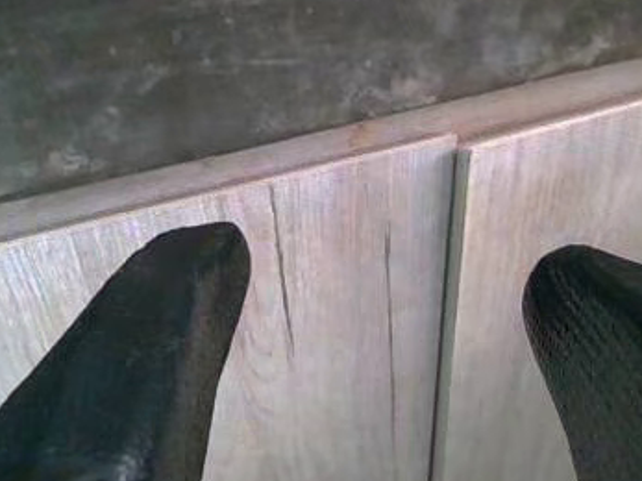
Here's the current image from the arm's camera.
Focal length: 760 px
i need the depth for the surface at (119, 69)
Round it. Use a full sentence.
Along the camera's viewing axis, the surface at (119, 69) is 22 cm out.
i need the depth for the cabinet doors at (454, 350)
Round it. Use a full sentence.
Along the camera's viewing axis, the cabinet doors at (454, 350) is 36 cm out.
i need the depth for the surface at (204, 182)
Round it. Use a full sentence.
Along the camera's viewing axis, the surface at (204, 182) is 26 cm out.
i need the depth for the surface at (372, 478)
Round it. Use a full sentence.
Along the camera's viewing axis, the surface at (372, 478) is 42 cm out.
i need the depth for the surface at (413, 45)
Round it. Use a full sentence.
Along the camera's viewing axis, the surface at (413, 45) is 26 cm out.
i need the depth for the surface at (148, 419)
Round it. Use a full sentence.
Along the camera's viewing axis, the surface at (148, 419) is 6 cm out.
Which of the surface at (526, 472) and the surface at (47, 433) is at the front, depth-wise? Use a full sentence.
The surface at (526, 472) and the surface at (47, 433) differ in depth, and the closer of them is the surface at (47, 433).
